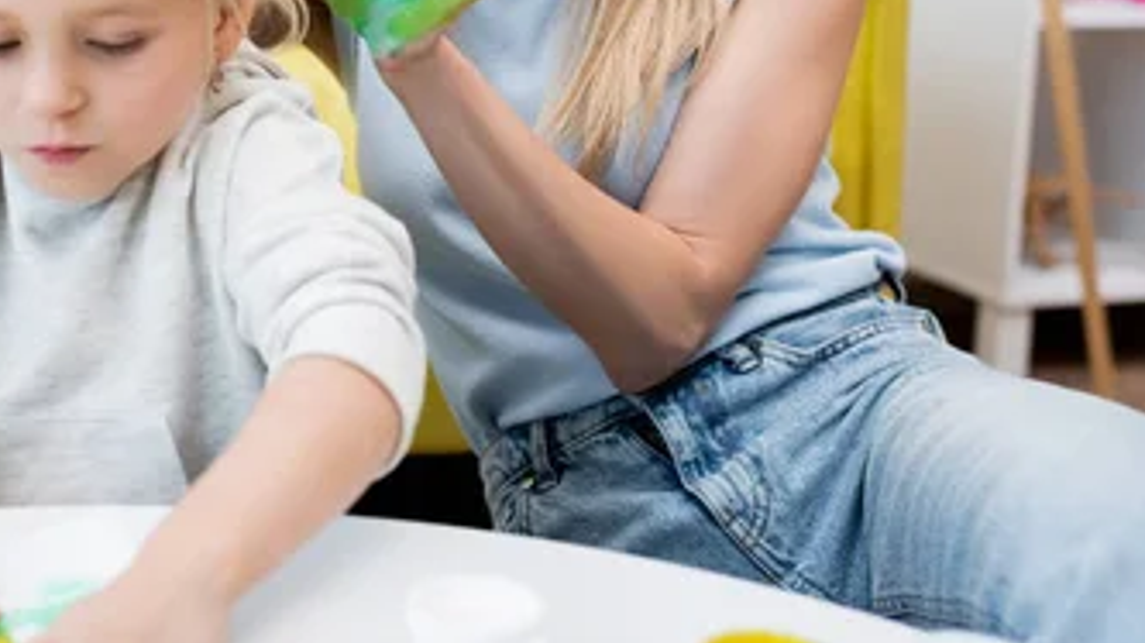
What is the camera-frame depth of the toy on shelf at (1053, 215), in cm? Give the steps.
Edge pixels: (1023, 204), (1139, 204)
Actual span across the view ≈ 16.6 cm
Span in the image = 1139 − 1023 = 116 px
Focal length ≈ 1900 px
Depth = focal length × actual span ÷ span in the image = 1900 × 16.6 ÷ 116 = 271.9 cm
